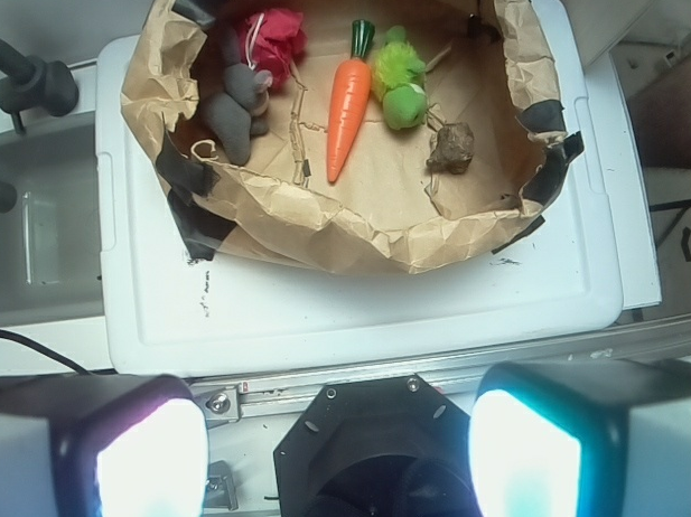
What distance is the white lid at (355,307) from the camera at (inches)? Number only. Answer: 11.6
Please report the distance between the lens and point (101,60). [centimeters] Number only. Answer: 30.8
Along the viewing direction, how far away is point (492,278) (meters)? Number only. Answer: 0.301
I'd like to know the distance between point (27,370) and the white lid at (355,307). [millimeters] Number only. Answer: 287
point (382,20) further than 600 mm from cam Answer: nope
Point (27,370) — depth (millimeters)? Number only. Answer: 282
